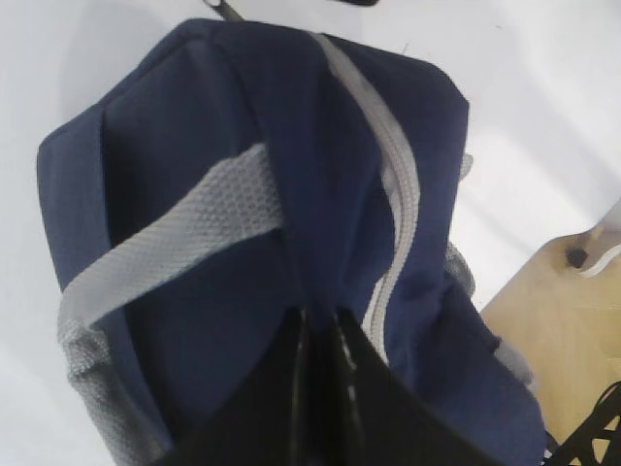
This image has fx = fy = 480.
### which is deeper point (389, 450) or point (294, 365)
point (294, 365)

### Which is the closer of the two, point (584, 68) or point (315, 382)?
point (315, 382)

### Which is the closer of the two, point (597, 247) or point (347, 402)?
point (347, 402)

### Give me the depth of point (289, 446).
6.4 centimetres

